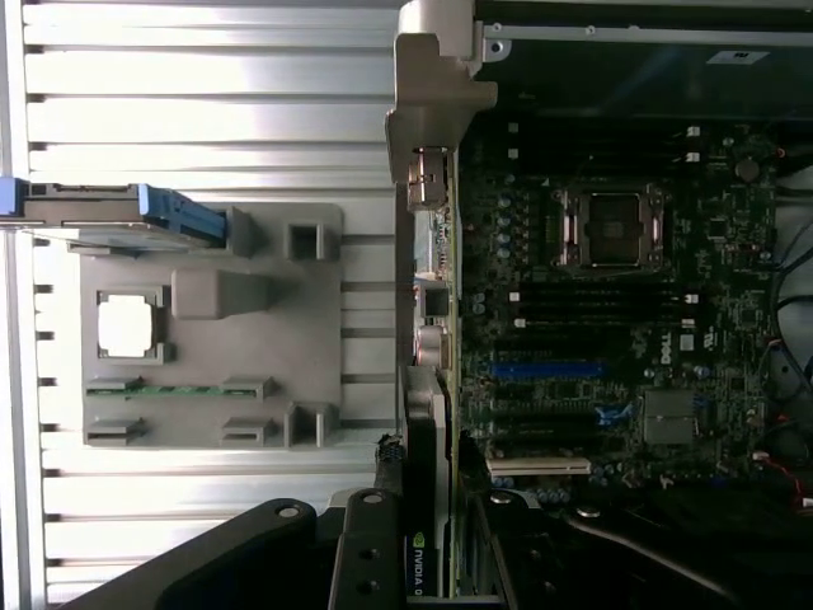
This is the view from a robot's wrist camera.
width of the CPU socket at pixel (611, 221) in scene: 8.4 centimeters
